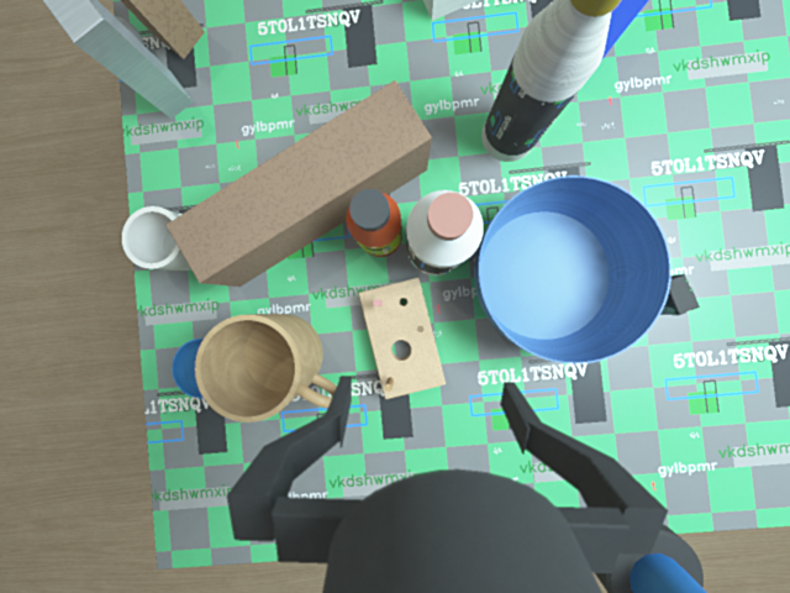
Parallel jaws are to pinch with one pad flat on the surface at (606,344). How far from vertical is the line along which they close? 84°
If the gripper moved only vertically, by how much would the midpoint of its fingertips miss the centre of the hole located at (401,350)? 0.6 inches
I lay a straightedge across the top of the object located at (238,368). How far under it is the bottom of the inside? 2.9 inches
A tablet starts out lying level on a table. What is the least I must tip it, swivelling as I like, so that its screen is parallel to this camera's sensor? 3°
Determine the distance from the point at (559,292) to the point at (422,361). 6.1 inches
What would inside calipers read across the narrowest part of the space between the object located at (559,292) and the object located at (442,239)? 0.2 inches
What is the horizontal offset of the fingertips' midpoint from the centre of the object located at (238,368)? 5.6 inches
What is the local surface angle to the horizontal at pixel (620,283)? 69°
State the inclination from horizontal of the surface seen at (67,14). 0°
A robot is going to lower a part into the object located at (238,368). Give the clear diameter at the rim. 3.1 inches
